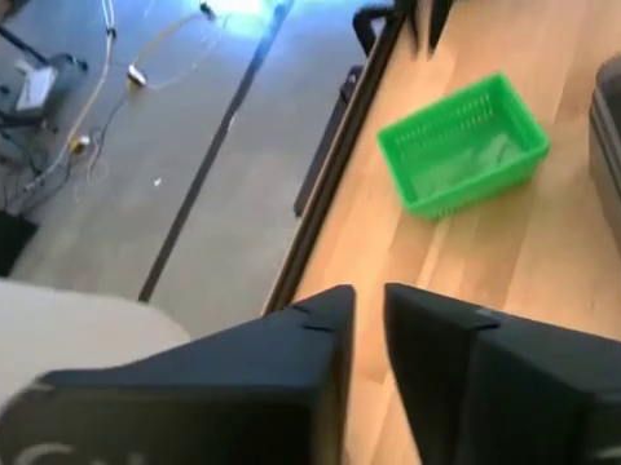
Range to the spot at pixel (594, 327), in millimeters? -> About 366 millimeters
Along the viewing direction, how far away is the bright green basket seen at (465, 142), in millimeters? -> About 516 millimeters
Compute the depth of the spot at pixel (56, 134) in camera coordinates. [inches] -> About 128.9 inches
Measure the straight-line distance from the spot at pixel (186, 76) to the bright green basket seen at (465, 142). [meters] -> About 2.730 meters
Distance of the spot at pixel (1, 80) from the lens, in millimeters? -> About 3803 millimeters
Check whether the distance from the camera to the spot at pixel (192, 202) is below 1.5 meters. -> No
